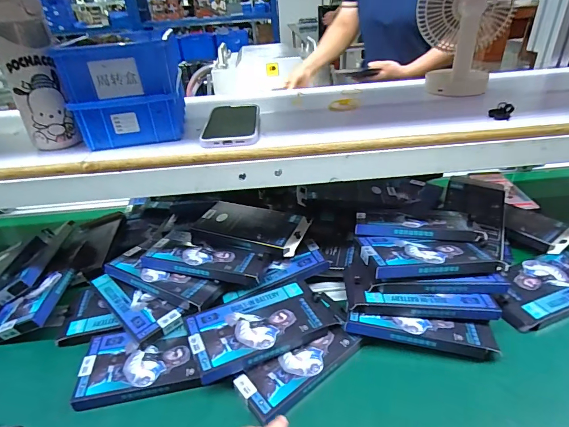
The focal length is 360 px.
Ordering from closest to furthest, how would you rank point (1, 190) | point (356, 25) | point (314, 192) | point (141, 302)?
point (141, 302) < point (314, 192) < point (1, 190) < point (356, 25)

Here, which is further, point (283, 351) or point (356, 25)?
point (356, 25)

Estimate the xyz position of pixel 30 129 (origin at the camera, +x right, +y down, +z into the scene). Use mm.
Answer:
(-324, -107, 460)

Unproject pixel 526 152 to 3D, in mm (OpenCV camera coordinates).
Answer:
(318, -80, 475)

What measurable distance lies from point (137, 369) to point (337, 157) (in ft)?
1.187

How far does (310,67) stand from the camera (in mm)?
1244

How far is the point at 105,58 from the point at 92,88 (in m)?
0.039

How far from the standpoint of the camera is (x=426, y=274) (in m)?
0.463

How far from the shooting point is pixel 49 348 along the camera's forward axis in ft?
1.614

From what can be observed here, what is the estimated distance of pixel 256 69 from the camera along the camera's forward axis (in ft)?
4.762

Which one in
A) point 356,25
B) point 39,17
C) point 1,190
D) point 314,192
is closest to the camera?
point 39,17

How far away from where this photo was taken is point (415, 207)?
2.082ft

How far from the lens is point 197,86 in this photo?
1.605 m

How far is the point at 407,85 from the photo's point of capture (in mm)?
653

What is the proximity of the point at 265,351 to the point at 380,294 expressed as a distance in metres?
0.165

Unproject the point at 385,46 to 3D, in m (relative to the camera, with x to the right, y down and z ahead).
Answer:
(0.316, -0.524, 1.131)

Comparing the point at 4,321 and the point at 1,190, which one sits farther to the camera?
the point at 1,190

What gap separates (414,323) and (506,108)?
12.35 inches

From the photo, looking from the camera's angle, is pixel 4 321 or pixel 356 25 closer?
pixel 4 321

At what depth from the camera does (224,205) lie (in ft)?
2.096

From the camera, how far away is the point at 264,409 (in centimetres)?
39.1

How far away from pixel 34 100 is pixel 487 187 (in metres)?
0.717

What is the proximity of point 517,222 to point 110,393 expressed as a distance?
66.4cm
